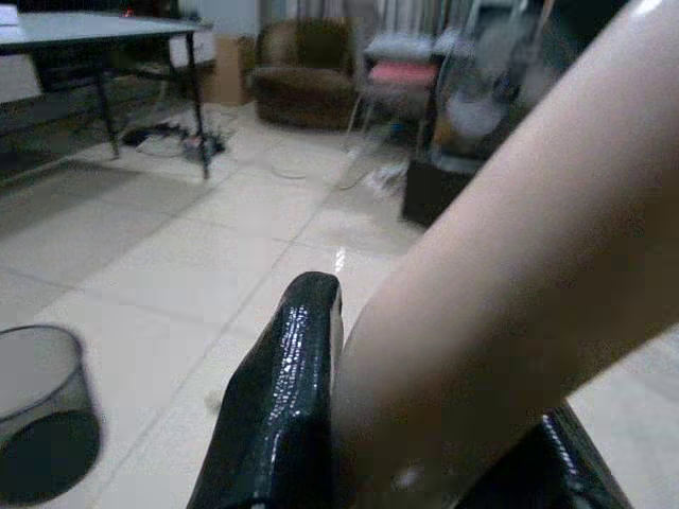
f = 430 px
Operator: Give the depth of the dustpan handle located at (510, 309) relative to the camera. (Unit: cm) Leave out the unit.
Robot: 6.8
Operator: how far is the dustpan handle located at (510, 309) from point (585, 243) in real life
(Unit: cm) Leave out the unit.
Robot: 1.5
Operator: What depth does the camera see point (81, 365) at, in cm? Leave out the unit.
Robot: 77.5
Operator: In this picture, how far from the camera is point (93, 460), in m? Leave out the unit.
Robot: 0.835
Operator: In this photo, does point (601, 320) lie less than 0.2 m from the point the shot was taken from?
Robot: yes
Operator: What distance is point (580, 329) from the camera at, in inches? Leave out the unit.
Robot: 2.7
